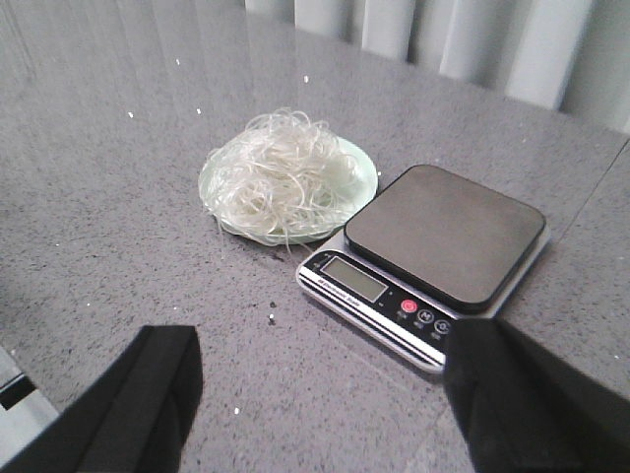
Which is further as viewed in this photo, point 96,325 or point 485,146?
point 485,146

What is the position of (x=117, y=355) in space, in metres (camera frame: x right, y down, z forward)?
(-0.148, 0.099, 0.372)

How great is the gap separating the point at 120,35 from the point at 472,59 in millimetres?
587

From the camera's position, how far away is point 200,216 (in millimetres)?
493

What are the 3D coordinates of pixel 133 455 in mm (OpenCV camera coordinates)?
(-26, 33, 70)

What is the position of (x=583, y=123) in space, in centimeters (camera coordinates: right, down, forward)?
(35.3, -13.2, 63.6)

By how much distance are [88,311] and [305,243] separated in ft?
0.643

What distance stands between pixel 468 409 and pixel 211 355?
12.05 inches

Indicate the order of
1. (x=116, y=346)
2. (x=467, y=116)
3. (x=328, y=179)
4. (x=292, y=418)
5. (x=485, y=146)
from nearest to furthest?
(x=292, y=418) < (x=116, y=346) < (x=328, y=179) < (x=485, y=146) < (x=467, y=116)

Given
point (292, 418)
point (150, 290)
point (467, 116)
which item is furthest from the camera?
point (467, 116)

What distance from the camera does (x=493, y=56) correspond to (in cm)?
72.1

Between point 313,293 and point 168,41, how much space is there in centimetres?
61.5

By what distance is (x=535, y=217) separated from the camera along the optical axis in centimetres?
43.8

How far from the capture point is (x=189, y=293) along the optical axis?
41.8 cm

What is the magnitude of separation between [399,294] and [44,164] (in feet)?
1.417

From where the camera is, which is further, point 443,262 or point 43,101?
point 43,101

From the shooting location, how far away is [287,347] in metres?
0.379

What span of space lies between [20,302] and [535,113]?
0.633 meters

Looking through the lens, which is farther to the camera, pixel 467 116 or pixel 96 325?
pixel 467 116

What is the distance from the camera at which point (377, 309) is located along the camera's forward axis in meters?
0.380

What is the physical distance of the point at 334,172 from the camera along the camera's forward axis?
18.75 inches

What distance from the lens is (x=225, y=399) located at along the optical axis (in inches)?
13.61

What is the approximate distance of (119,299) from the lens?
0.413m
